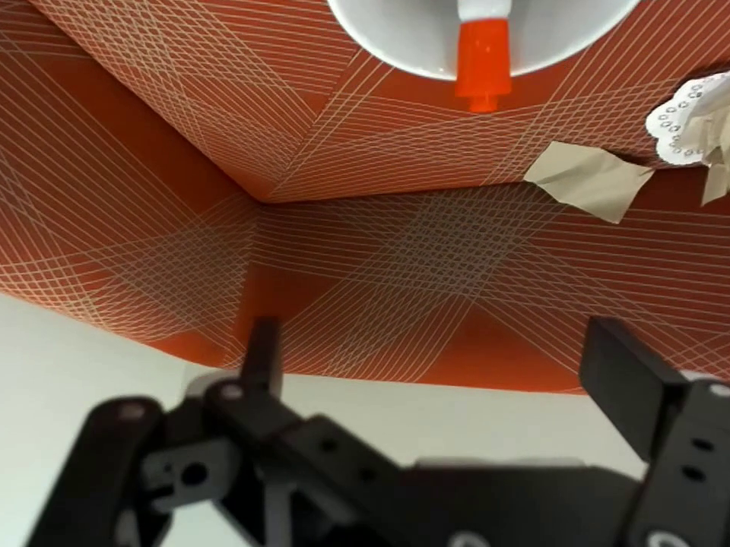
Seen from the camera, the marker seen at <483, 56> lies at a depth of 215 mm.
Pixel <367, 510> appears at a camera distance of 77 mm.
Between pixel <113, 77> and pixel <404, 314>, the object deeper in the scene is pixel <404, 314>.
